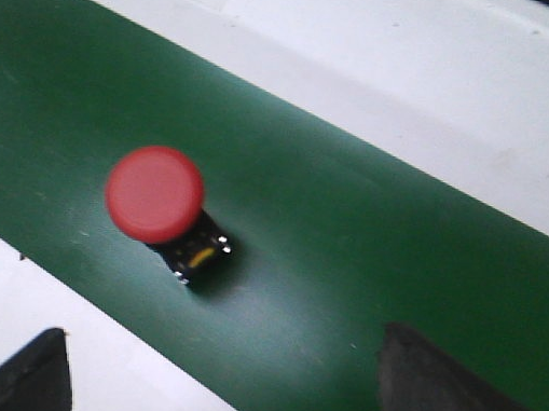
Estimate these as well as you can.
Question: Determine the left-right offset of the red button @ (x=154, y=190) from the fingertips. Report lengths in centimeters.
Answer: 3.0 to the left

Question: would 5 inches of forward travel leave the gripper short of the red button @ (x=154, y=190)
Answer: no

